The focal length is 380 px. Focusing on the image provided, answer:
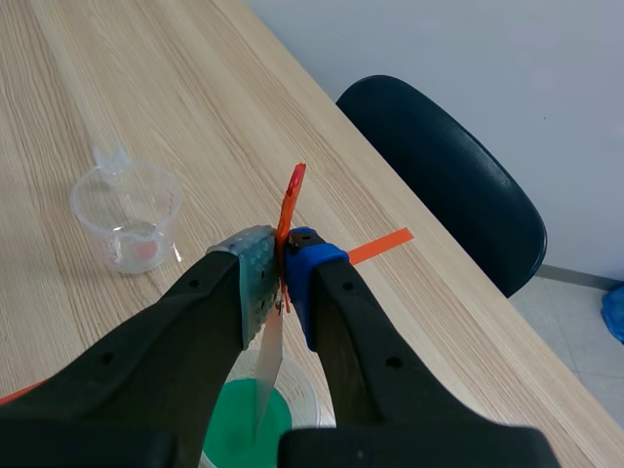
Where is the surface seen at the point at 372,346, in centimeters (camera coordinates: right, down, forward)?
(1.0, 2.1, 6.9)

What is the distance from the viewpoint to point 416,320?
1.503 feet

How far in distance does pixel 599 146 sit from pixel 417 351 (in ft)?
3.396

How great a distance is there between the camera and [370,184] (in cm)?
57.8

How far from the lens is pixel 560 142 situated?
42.66 inches

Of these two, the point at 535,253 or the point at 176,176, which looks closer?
the point at 176,176

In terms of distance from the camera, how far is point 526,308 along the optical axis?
1480 mm

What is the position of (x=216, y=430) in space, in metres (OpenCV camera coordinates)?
(-0.085, 0.166, 0.317)

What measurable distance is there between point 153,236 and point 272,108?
361mm

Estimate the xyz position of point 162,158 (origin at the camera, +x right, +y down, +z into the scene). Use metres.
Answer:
(-0.203, -0.096, 0.495)

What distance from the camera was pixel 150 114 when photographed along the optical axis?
0.534 m

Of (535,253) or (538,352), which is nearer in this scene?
(538,352)

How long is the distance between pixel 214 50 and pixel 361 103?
10.92 inches

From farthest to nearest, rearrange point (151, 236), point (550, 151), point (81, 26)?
point (550, 151)
point (81, 26)
point (151, 236)

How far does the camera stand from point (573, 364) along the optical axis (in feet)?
4.561

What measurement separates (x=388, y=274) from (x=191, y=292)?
42.1cm

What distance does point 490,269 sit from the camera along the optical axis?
0.552 metres

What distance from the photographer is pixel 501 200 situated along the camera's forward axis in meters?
0.557

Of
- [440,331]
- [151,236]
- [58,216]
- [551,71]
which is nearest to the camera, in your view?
[151,236]

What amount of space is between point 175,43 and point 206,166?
29.4 cm

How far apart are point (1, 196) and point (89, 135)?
0.127 meters

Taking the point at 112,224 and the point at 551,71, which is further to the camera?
the point at 551,71

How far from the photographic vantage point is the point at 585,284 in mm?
1627
